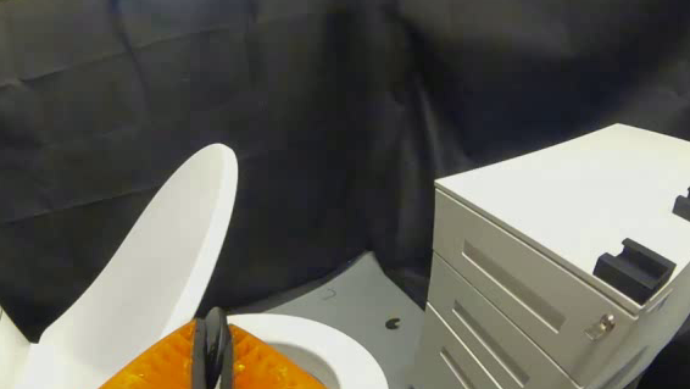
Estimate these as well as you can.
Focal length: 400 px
Measured from the camera, the spot at (462, 133) is 1.156 m away.
distance from the spot at (378, 355) to the spot at (441, 317) is roughly 0.398 m
Measured from the camera, the closer of the spot at (378, 355) and the spot at (261, 221) is the spot at (378, 355).
The range from the camera to the spot at (441, 317) is 0.646 m.
From where the picture was taken, the spot at (440, 255) is about 0.628 m away.
Measured from the camera, the spot at (399, 72) is 1.188 m away.
In this image, the depth of the spot at (356, 70) is roughly 1.186 m.
